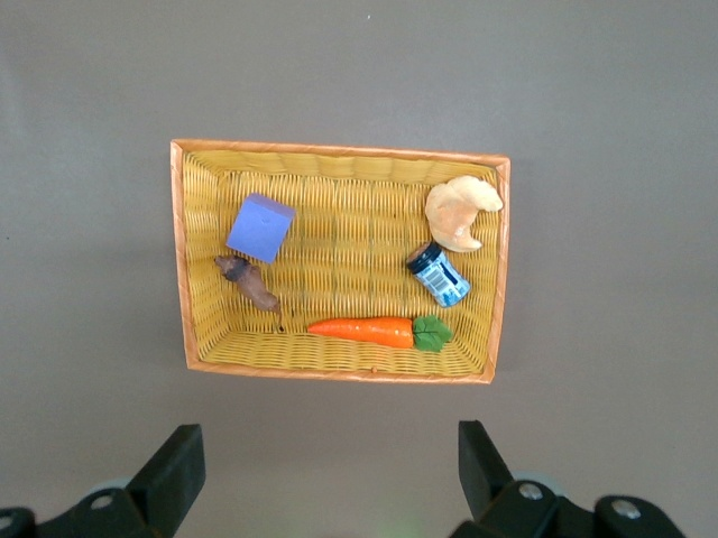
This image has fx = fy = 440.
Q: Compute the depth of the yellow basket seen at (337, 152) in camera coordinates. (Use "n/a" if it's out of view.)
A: approx. 495 mm
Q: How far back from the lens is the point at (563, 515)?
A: approx. 99 mm
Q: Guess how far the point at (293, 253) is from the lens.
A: approx. 578 mm
